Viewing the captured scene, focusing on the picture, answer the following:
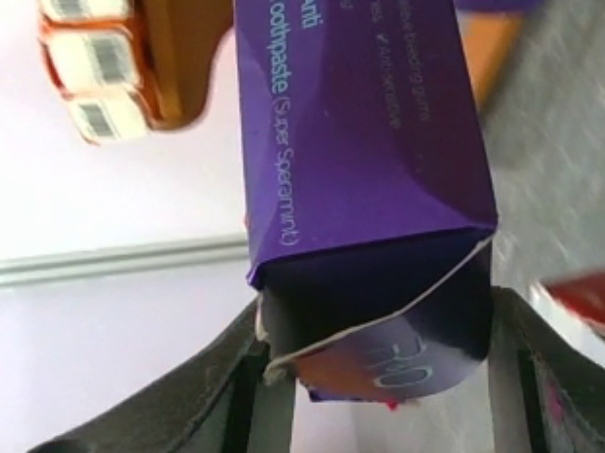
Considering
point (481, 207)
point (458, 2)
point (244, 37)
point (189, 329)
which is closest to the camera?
point (481, 207)

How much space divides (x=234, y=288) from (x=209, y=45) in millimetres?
707

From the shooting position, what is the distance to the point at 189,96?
394 mm

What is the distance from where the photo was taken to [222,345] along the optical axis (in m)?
0.113

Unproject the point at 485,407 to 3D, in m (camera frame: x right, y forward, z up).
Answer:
(0.105, 0.431, -0.104)

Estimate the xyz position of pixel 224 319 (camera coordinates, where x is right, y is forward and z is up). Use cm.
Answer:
(-10.3, 107.8, -12.8)

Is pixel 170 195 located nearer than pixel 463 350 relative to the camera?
No

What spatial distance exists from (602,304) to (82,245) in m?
0.918

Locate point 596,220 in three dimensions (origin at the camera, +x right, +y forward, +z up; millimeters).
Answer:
(110, 275, 2)

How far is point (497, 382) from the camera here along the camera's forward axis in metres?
0.121

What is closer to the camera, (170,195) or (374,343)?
(374,343)

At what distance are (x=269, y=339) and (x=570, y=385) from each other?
4.5 cm

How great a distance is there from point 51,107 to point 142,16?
467 mm

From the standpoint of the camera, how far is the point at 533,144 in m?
0.323

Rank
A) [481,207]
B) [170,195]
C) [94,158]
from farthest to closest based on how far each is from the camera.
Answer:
1. [170,195]
2. [94,158]
3. [481,207]

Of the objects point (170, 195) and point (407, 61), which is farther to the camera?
point (170, 195)

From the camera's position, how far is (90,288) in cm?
108.2

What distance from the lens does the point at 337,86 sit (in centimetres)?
11.8

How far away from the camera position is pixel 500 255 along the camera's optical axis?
377mm

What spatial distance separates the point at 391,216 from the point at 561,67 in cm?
21.1

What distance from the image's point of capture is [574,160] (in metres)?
0.285

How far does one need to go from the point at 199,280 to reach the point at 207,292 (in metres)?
0.020

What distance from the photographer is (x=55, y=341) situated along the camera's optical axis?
3.462 feet
